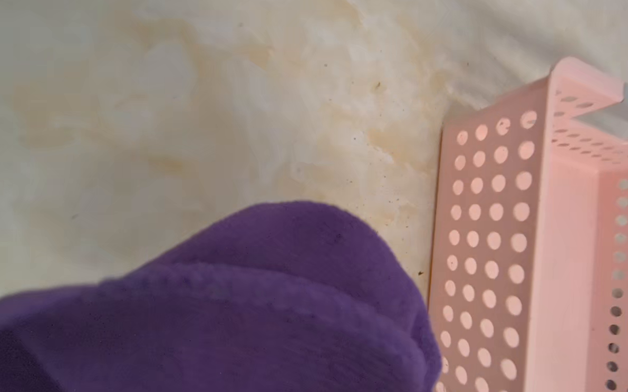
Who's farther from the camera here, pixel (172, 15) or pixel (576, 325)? Pixel (576, 325)
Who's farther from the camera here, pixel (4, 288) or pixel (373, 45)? Pixel (373, 45)
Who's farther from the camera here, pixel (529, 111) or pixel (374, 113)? Pixel (374, 113)
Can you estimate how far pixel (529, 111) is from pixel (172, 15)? Approx. 18.3 centimeters
